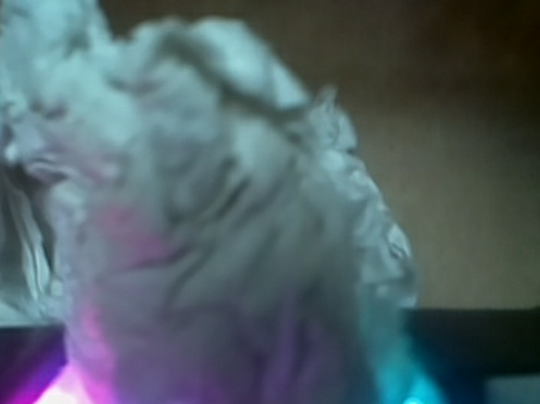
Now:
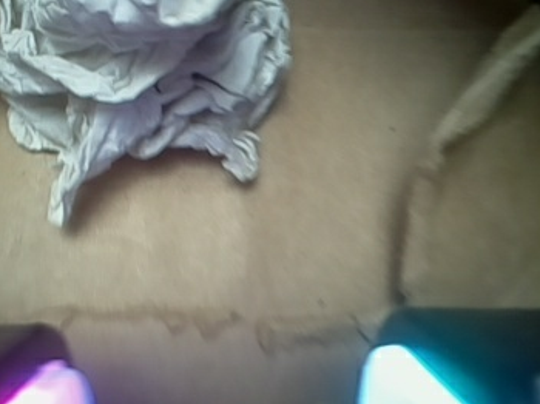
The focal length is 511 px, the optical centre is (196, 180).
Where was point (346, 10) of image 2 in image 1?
[458, 170]
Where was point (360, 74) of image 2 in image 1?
[478, 264]
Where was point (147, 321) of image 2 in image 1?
out of view
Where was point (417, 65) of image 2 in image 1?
out of view
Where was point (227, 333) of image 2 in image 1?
out of view
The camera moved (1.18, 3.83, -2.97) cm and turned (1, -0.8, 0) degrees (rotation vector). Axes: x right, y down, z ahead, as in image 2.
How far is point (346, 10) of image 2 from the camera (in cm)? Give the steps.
Same point in image 1: (458, 170)
Lens distortion: too large to triangulate
Depth: about 11.4 cm
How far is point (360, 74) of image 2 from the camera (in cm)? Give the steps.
Same point in image 1: (478, 264)
Lens distortion: too large to triangulate
Depth: about 11.1 cm
